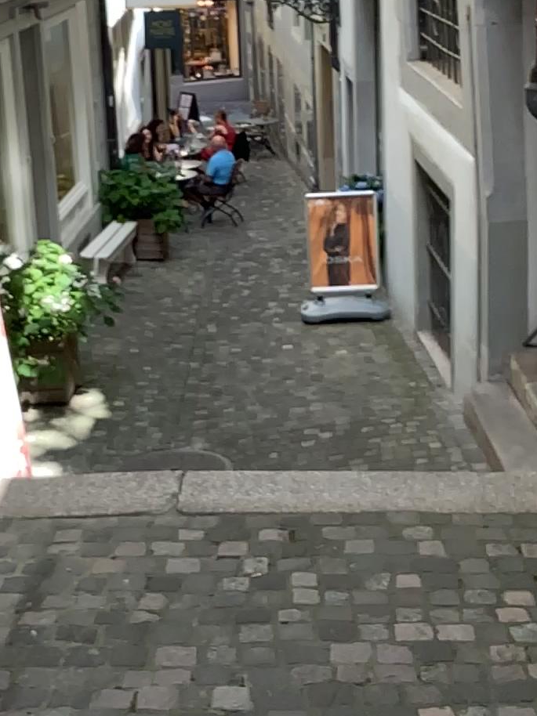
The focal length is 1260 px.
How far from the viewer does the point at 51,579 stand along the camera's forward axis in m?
3.62

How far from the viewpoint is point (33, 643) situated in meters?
3.22

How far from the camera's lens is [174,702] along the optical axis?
9.58 ft

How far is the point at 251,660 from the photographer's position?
3111 millimetres

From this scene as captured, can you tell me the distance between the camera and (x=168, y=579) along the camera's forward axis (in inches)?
142

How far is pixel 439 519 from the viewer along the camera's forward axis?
3969mm

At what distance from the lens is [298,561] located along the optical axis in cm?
370
